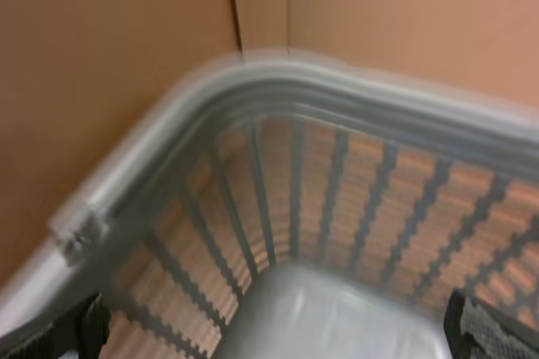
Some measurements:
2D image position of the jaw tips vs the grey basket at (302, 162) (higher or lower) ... lower
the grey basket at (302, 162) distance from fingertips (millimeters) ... 187
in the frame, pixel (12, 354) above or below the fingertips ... below
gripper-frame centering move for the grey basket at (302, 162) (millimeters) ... 21 to the right; 28 down
